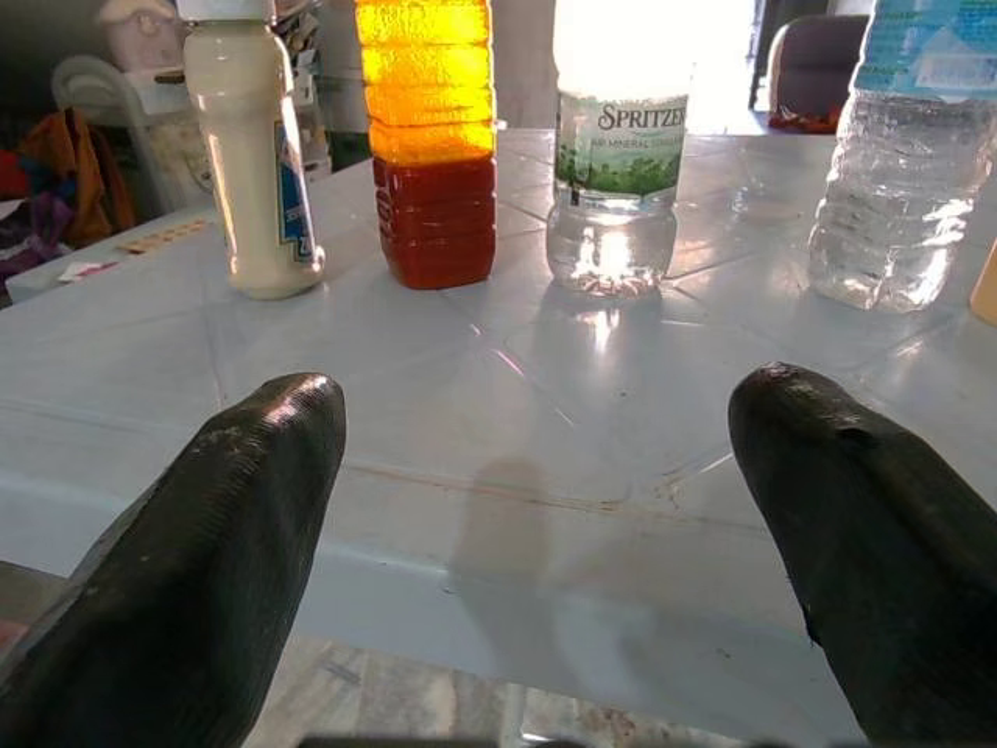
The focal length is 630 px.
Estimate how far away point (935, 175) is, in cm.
26.0
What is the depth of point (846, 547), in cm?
7.1
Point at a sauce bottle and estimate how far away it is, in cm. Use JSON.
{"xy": [427, 47], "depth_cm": 26.9}
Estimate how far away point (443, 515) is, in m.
0.176
